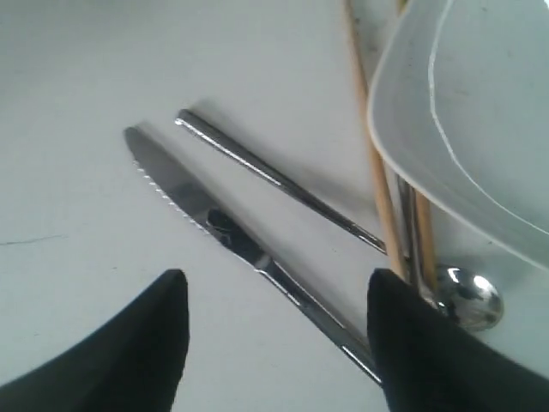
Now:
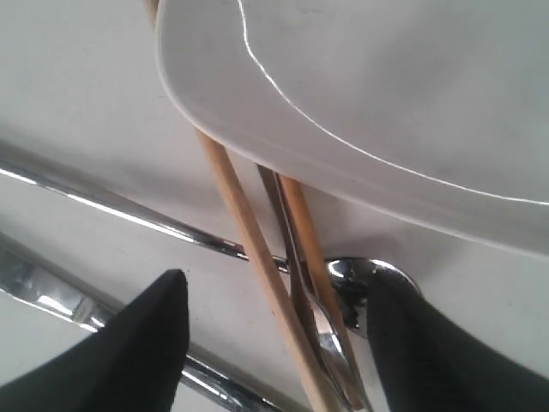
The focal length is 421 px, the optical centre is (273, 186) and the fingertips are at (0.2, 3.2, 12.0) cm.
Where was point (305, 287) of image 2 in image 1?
[421, 281]
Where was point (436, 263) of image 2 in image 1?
[513, 282]
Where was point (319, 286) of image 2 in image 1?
[430, 283]
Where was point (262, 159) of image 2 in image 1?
[418, 184]
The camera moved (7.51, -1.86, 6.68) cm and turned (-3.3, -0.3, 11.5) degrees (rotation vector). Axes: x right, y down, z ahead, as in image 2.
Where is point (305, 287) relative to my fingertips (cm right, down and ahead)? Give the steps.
In image 1: (421, 281)
Lens distortion: small
Without the rotation = (421, 281) rotated by (3.3, 0.3, -11.5) degrees = (436, 225)
Shift in x = 436 - 305 = 131 px
Pixels from centre = 436 - 273 = 163 px
Depth = (focal length · move right - pixels from centre · move ahead) / shift = (421 · 7.51 - 163 · 6.68) / 131 = (3161.71 - 1088.84) / 131 = 2072.87 / 131 = 15.8 cm
Right of the camera = (x - centre x) · depth / focal length = (305 - 273) · 15.8 / 421 = 1.2 cm
Down from the camera = (y - centre y) · depth / focal length = (287 - 186) · 15.8 / 421 = 3.8 cm
Offset = (right, down, depth) - fingertips = (1.2, 3.8, 15.8) - (0.2, 3.2, 12.0) = (1.0, 0.6, 3.8) cm
Would the fingertips close on that exact spot? no
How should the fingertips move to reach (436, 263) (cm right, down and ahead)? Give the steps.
In image 1: (513, 282)
Lens distortion: small
Without the rotation = (513, 282) rotated by (3.3, 0.3, -11.5) degrees = (526, 208)
Shift in x = 526 - 436 = 90 px
Pixels from centre = 526 - 273 = 253 px
Depth = (focal length · move right - pixels from centre · move ahead) / shift = (421 · 7.51 - 253 · 6.68) / 90 = (3161.71 - 1690.04) / 90 = 1471.67 / 90 = 16.4 cm
Right of the camera = (x - centre x) · depth / focal length = (436 - 273) · 16.4 / 421 = 6.3 cm
Down from the camera = (y - centre y) · depth / focal length = (263 - 186) · 16.4 / 421 = 3.0 cm
Offset = (right, down, depth) - fingertips = (6.3, 3.0, 16.4) - (0.2, 3.2, 12.0) = (6.1, -0.2, 4.4) cm
Would the fingertips close on that exact spot? no
